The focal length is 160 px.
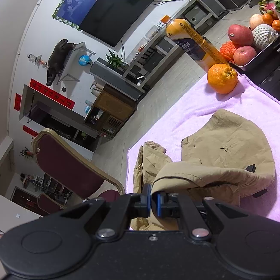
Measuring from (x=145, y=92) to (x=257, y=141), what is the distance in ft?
7.607

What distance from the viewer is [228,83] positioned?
0.378m

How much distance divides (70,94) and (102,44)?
109.1 cm

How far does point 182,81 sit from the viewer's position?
1.626 metres

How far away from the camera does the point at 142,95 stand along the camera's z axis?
2500 mm

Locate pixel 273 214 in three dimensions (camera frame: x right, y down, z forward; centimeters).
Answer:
(23.4, 12.9, 18.8)

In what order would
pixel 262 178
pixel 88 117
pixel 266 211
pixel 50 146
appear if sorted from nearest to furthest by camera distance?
1. pixel 262 178
2. pixel 266 211
3. pixel 50 146
4. pixel 88 117

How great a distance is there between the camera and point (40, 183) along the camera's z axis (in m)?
4.363

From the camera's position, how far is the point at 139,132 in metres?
1.949

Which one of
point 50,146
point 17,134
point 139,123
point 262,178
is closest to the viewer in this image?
point 262,178

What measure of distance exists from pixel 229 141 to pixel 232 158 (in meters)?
0.048

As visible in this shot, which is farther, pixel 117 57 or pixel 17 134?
pixel 17 134

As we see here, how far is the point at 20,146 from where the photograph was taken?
3.604 metres

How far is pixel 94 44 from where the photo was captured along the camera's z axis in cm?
209.8

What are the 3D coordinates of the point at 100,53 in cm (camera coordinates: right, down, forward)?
(-63.8, -134.3, 220.4)

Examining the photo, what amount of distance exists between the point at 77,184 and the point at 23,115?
3.417 m

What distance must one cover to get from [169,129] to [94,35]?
2.212 meters

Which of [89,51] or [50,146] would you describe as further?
[89,51]

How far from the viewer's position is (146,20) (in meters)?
1.850

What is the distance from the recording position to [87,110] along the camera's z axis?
278.3cm

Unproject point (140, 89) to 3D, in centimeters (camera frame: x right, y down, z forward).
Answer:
(0.3, -77.5, 238.6)

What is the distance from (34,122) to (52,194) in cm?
253.9

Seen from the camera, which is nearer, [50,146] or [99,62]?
[50,146]
